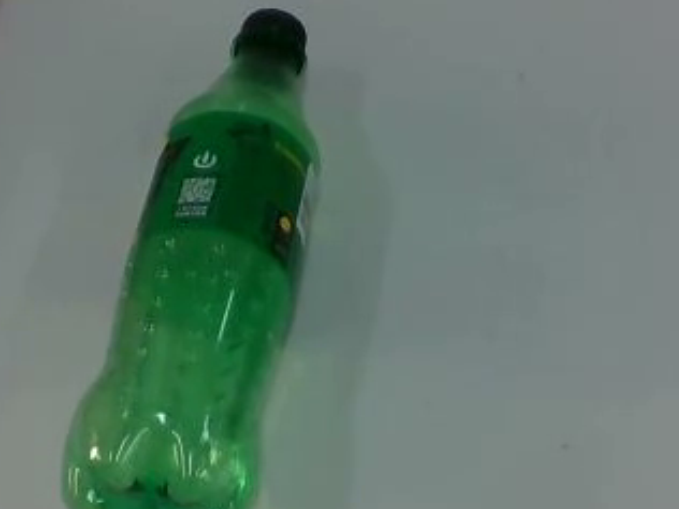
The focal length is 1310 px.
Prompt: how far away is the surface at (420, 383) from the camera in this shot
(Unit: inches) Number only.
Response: 18.9

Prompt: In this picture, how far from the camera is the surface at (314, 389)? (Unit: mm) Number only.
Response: 477

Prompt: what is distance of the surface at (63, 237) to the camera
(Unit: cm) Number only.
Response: 52.5

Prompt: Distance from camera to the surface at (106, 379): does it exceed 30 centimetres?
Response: Yes.

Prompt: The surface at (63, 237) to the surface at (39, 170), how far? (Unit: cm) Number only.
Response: 4.1

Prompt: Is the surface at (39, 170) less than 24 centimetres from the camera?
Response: No.

